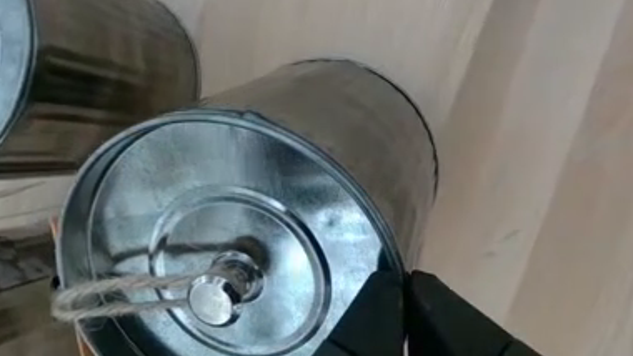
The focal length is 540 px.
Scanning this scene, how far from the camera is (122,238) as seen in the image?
123mm

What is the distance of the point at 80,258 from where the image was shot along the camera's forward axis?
12.5 cm

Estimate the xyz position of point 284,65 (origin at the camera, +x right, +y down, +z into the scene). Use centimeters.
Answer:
(-1.2, -4.3, 21.1)

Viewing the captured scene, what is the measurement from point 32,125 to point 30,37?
0.02m

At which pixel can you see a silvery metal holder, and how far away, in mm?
(247, 250), 114 mm

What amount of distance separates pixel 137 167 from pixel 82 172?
1.1 centimetres

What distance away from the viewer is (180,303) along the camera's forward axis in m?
0.12

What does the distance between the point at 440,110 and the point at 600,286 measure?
0.20 metres

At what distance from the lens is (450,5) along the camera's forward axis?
0.639 feet

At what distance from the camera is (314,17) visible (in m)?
0.21

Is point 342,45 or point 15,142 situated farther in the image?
point 342,45

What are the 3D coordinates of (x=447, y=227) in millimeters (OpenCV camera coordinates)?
(84, 32, 342)

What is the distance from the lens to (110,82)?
0.563 ft

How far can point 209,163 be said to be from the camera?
112mm

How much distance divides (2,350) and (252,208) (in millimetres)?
103

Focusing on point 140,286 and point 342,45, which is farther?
point 342,45

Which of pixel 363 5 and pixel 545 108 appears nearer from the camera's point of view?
pixel 363 5

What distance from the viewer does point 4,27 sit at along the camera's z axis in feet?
0.47
